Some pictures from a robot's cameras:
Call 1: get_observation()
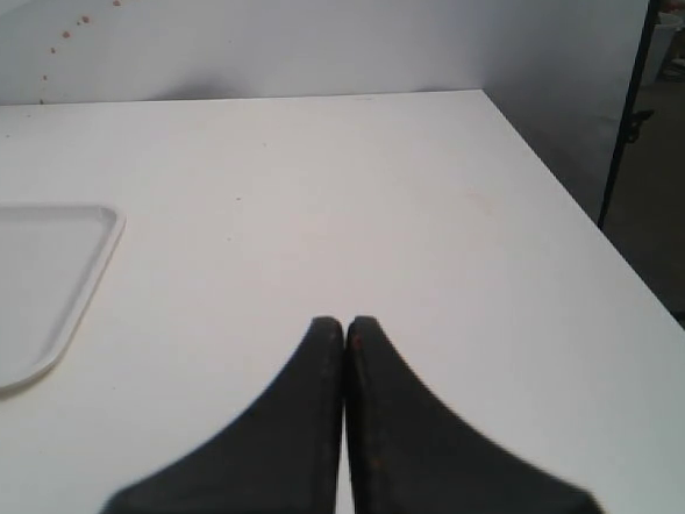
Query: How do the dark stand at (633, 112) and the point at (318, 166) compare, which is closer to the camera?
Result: the point at (318, 166)
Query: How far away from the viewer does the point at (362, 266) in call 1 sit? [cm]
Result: 42.7cm
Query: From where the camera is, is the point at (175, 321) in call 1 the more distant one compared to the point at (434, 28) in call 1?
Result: no
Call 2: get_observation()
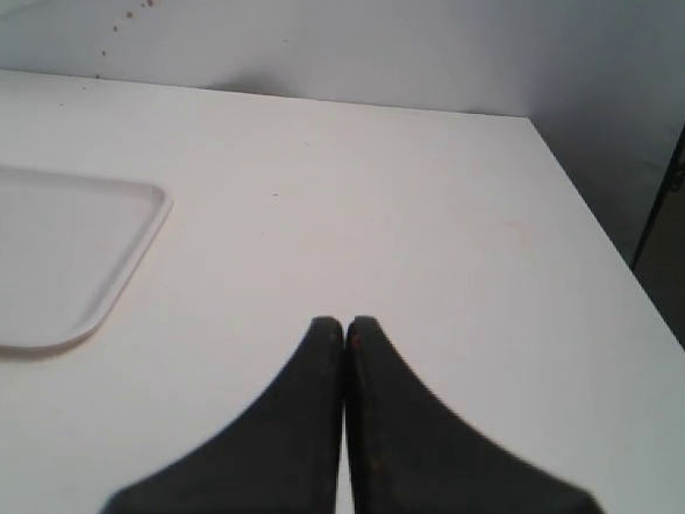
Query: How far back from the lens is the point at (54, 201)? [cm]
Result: 46.8cm
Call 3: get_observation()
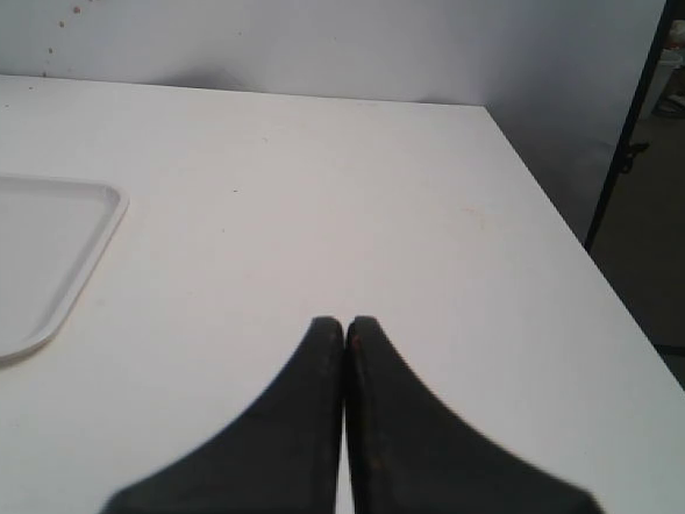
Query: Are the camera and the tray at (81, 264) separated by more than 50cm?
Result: no
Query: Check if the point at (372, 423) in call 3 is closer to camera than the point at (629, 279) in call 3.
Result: yes
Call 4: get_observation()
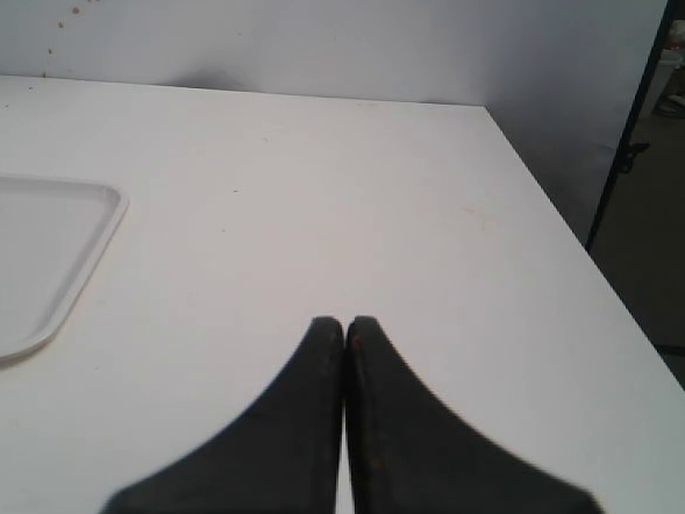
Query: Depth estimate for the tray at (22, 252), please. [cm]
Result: 40.7cm
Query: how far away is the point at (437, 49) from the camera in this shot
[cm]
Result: 68.7cm
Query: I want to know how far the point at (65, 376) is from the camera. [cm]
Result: 32.1cm
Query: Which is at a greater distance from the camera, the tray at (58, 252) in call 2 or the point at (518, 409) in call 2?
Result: the tray at (58, 252) in call 2
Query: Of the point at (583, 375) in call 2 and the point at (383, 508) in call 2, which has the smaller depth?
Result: the point at (383, 508) in call 2
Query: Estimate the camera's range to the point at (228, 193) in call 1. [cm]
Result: 51.8cm
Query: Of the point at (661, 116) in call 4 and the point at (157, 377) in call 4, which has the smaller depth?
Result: the point at (157, 377) in call 4
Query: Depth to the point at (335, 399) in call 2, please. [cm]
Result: 8.9cm
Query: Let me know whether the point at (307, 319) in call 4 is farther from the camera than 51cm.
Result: no
